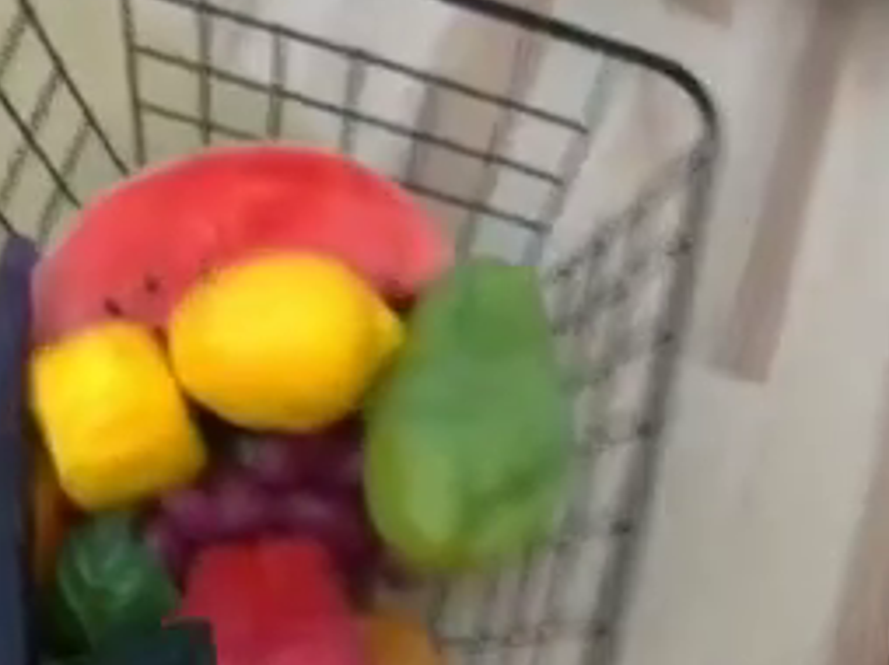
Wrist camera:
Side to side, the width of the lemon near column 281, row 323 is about 59 mm.
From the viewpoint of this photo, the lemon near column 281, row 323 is 334 mm away.
